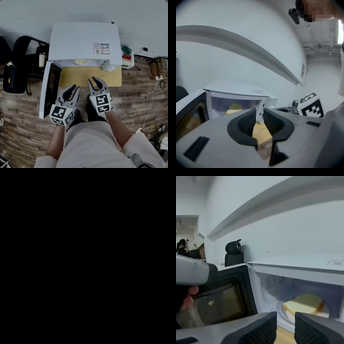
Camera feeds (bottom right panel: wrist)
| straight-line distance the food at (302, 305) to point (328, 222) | 53.9 centimetres |
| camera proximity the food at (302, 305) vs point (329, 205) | the food at (302, 305) |
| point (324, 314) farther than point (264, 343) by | 14.8 centimetres |
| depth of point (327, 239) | 49.1 centimetres |
